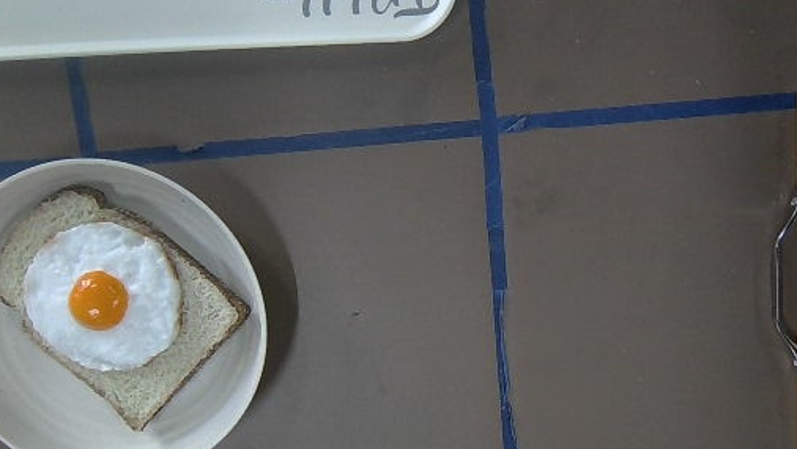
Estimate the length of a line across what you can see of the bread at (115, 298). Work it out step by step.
Actual size ~ 13.7 cm
Edge pixels: (26, 216), (195, 372)
Apparent size = sqrt((195 - 26)**2 + (372 - 216)**2) = 230 px
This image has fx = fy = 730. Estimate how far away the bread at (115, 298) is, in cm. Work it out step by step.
Depth = focal length * actual size / apparent size = 730 * 13.7 / 230 = 43.5 cm
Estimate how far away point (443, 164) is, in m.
0.452
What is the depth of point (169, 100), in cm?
44.4
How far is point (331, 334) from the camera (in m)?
0.471
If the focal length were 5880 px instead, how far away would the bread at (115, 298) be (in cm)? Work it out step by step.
Depth = focal length * actual size / apparent size = 5880 * 13.7 / 230 = 350.2 cm
